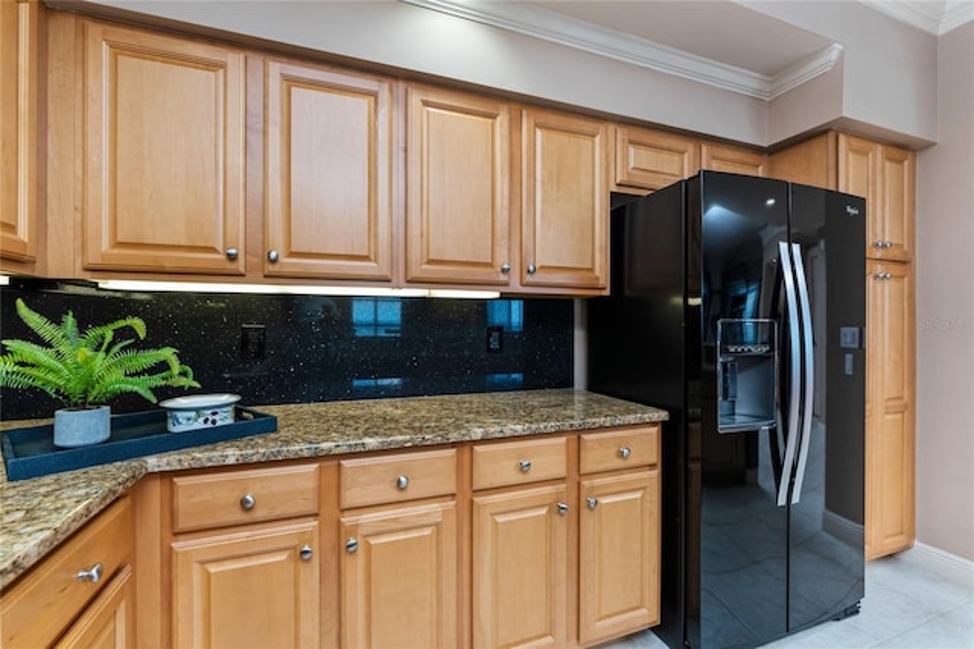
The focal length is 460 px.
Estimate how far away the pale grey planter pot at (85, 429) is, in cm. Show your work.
Edges: (53, 426), (111, 426)
Actual size ≈ 14.5 cm
Apparent size = 111 - 53 = 58 px
Distance from the camera = focal length × actual size / apparent size = 460 × 14.5 / 58 = 115.0 cm
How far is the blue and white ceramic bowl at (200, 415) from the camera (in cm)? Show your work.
Edges: (162, 408), (240, 396)
Actual size ≈ 22.3 cm
Apparent size = √((240 - 162)² + (408 - 396)²) = 79 px
Distance from the camera = focal length × actual size / apparent size = 460 × 22.3 / 79 = 129.8 cm
